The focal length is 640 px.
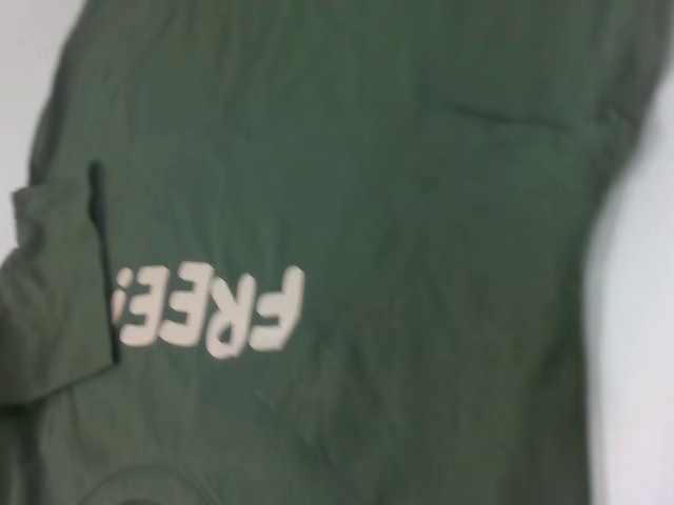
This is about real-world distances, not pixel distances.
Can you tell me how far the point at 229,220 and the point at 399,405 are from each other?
0.174m

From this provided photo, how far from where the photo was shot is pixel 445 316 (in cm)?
29.9

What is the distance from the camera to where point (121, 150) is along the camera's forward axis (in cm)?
50.1

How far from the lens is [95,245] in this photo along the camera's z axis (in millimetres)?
479

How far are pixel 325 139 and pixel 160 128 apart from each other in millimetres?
164

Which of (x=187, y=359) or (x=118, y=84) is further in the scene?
(x=118, y=84)

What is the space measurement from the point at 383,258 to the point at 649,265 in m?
0.125

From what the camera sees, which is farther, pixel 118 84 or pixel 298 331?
pixel 118 84

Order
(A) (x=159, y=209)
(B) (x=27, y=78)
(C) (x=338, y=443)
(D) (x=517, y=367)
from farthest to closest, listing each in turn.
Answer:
(B) (x=27, y=78) → (A) (x=159, y=209) → (C) (x=338, y=443) → (D) (x=517, y=367)

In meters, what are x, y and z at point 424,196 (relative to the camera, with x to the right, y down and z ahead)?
(0.042, -0.030, 0.327)

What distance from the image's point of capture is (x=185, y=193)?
44.1 cm

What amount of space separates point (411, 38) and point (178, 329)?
0.225 m

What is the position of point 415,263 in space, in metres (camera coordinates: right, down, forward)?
(0.036, 0.004, 0.317)

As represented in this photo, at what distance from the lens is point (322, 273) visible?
0.350m

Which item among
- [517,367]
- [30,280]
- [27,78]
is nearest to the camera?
[517,367]

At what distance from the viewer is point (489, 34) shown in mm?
336

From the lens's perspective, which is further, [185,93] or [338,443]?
[185,93]

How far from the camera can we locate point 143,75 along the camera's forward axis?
0.518 metres

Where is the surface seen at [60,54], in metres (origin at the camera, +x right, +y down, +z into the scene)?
(-0.269, -0.191, 0.612)

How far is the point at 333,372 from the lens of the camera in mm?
325

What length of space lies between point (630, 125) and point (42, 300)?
0.426 metres

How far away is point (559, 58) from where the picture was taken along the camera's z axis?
0.307 m

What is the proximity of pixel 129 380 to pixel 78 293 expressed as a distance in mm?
97
